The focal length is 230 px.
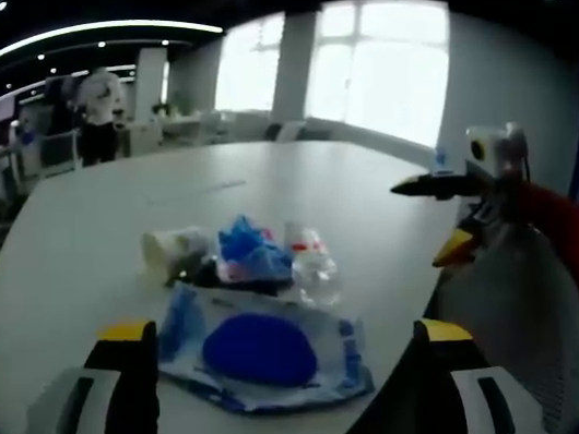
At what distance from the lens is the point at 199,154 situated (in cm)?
98.3

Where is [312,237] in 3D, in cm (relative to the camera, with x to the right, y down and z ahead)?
(3.5, 3.0, 34.1)

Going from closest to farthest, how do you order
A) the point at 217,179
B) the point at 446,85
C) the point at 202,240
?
the point at 202,240 → the point at 217,179 → the point at 446,85

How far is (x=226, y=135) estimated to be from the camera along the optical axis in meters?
2.84

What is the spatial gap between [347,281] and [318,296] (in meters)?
0.08

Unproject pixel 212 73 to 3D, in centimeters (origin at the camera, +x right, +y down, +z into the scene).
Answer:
(-158.9, -304.4, 401.6)

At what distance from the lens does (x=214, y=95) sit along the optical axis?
4155mm

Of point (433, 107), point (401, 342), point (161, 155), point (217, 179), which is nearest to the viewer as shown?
point (401, 342)

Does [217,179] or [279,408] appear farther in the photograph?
[217,179]

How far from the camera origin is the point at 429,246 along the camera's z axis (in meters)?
0.47

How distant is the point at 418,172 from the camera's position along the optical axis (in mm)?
1401

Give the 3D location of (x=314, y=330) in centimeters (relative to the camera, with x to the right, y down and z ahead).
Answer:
(2.7, 12.3, 22.9)

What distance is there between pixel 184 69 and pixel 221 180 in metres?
6.14

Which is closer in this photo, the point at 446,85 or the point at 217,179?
the point at 217,179

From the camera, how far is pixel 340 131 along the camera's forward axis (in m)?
2.67

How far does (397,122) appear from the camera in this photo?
2187 millimetres

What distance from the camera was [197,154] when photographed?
993 mm

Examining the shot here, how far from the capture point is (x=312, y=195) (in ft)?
2.14

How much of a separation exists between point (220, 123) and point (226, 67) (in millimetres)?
2046

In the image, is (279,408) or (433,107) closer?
(279,408)

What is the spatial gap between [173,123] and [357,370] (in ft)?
11.64

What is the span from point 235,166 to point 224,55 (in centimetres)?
437.4

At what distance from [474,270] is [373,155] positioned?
1.52m
